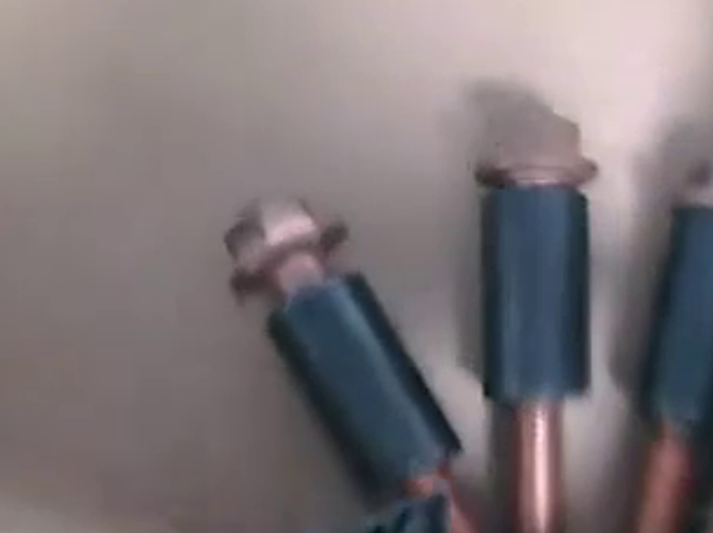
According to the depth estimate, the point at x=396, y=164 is 7.4in from the camera.
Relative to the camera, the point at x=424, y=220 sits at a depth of 7.3in.
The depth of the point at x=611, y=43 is 7.4in.
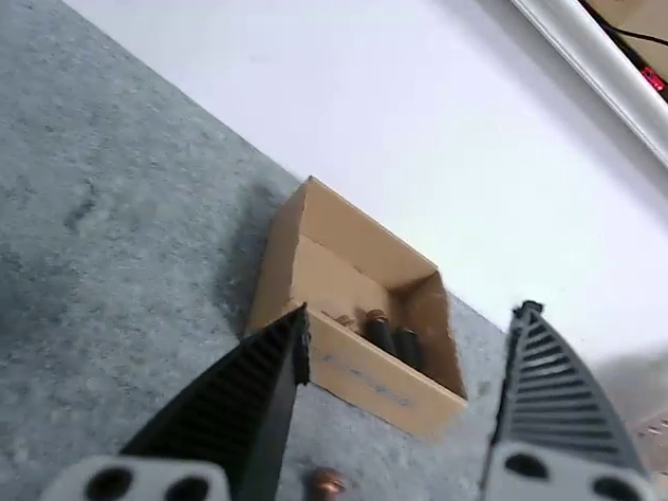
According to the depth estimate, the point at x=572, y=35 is 14.7in from the camera.
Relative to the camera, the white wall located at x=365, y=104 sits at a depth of 17.1in.
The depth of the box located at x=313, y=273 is 15.3in.
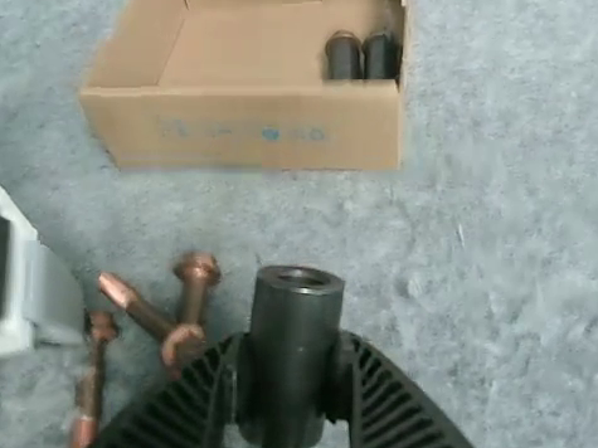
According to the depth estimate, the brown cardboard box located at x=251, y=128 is 10.5in from the camera.
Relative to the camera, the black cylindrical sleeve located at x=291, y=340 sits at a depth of 4.5in.
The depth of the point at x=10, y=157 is 13.0in.
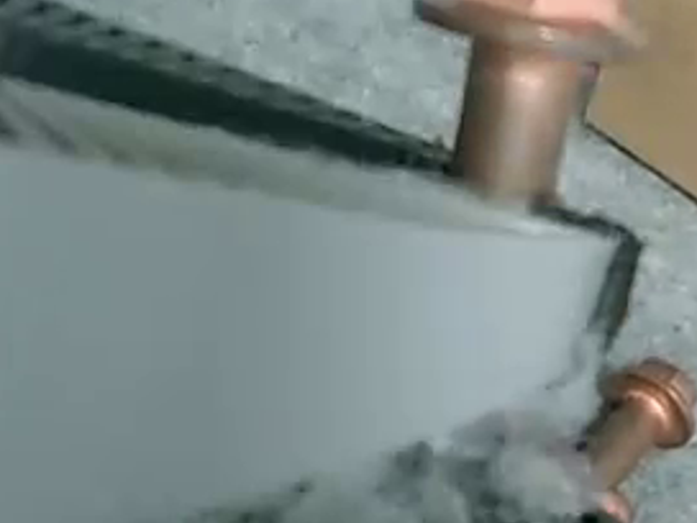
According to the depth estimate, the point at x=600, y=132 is 11.4in from the camera.
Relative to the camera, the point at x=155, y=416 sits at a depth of 2.4in.
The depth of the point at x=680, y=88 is 10.4in.
